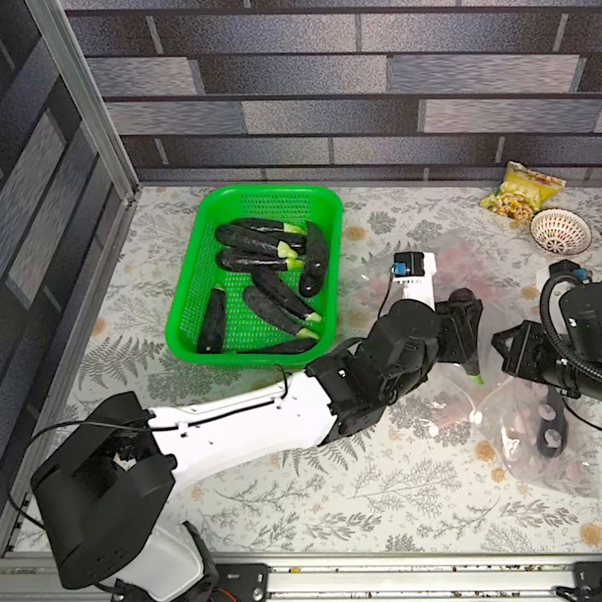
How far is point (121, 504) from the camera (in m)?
0.427
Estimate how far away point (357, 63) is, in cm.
105.6
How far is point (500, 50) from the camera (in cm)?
103.4
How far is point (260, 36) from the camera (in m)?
1.014
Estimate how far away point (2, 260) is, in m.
0.860
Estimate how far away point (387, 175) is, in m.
1.269
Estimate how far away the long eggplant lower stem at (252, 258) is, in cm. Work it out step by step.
Edges: (218, 258), (286, 258)
Real span ≈ 12.4 cm
Apparent span = 286 − 218 = 68 px
Focal length ≈ 580 px
Depth = focal length × real span / apparent span = 580 × 12.4 / 68 = 105.8 cm
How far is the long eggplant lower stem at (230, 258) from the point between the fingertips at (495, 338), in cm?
52.9
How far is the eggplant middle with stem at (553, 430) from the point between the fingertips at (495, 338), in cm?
20.0
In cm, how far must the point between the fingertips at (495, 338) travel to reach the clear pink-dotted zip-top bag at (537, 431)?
19.7
